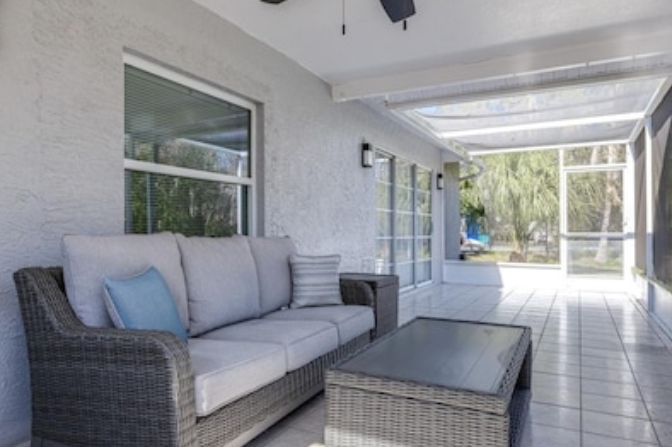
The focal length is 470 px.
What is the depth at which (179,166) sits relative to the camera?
3.48m

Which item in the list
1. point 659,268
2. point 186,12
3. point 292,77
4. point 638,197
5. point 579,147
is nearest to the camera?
point 186,12

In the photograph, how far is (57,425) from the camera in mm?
2076

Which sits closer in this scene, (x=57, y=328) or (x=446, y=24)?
(x=57, y=328)

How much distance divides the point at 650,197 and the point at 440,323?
4806 mm

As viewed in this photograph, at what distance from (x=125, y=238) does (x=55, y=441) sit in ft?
3.29

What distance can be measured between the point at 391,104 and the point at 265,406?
457cm

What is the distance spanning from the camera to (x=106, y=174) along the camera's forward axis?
9.24 feet

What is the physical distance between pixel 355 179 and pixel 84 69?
372cm

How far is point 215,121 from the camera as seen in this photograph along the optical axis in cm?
384

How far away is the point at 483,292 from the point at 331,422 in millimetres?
6789

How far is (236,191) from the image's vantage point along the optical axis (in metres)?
4.09

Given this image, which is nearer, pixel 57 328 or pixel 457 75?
pixel 57 328

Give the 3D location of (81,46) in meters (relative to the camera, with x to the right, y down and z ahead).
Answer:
(-1.48, -1.02, 2.68)

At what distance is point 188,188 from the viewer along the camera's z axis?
3568 mm

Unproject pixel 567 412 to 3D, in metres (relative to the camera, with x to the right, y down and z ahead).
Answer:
(1.40, 1.14, 2.82)

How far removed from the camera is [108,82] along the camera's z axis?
2836mm

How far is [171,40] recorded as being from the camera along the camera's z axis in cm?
328

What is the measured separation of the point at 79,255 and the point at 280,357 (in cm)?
109

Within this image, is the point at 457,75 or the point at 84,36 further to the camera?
the point at 457,75

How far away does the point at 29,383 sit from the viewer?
2305 millimetres

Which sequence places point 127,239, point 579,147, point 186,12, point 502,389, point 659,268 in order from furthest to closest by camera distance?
point 579,147
point 659,268
point 186,12
point 127,239
point 502,389

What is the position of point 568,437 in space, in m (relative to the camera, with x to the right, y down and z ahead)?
(1.23, 1.14, 2.47)
